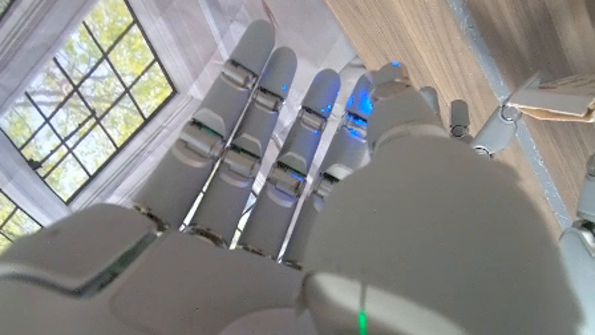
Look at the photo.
(1) How far from pixel [88, 47] is the match box at [582, 97]?
[A] 8.4 inches
[B] 13.6 inches
[C] 35.4 inches
[D] 21.9 inches
Solution: [D]
(2) How far from pixel [461, 109] is pixel [465, 133] (inches)?
Solution: 0.8 inches.
(3) How far from pixel [141, 91] is pixel [76, 36]?
[A] 4.5 inches
[B] 2.0 inches
[C] 6.9 inches
[D] 3.0 inches
Solution: [A]
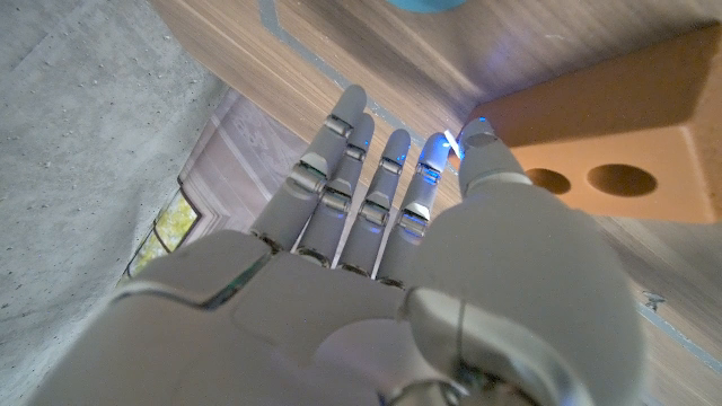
(4) How far from pixel [132, 77] is the block at [610, 158]?
[A] 41.2 inches
[B] 21.7 inches
Solution: [B]
(5) How far from pixel [663, 246] is pixel [495, 80]?
[A] 3.6 inches
[B] 6.3 inches
Solution: [B]
(6) How far from pixel [486, 81] is pixel [133, 71]?
[A] 40.0 inches
[B] 27.8 inches
[C] 19.3 inches
[D] 57.6 inches
Solution: [C]
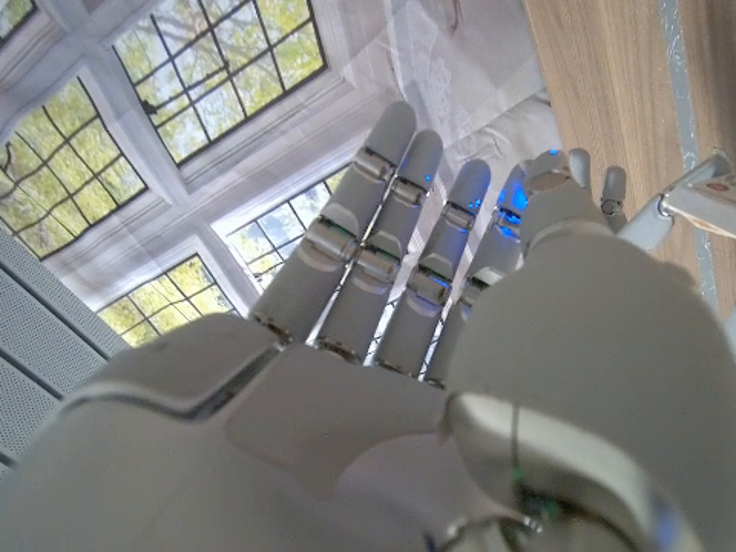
(7) How far from pixel [72, 112] is pixel [82, 368]?
[A] 21.3 inches
[B] 39.9 inches
Solution: [B]
(8) How far from pixel [197, 54] is pixel [328, 57]?
[A] 7.2 inches
[B] 15.4 inches
[C] 4.9 inches
[D] 10.5 inches
Solution: [A]
(9) How far from pixel [588, 111] is pixel [724, 275]?
[A] 5.7 inches
[B] 23.0 inches
[C] 9.1 inches
[D] 14.5 inches
Solution: [C]
